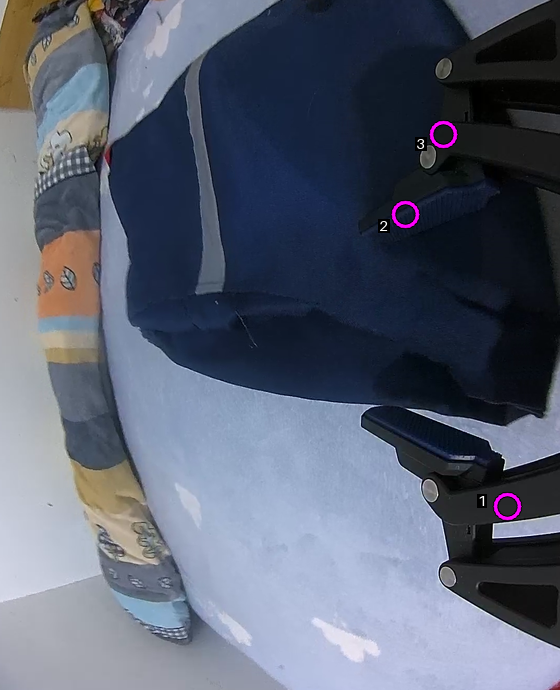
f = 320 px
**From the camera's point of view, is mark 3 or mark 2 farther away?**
Mark 2.

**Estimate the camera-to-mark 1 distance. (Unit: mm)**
Approx. 46 millimetres.

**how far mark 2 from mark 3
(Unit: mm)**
Approx. 29 millimetres.

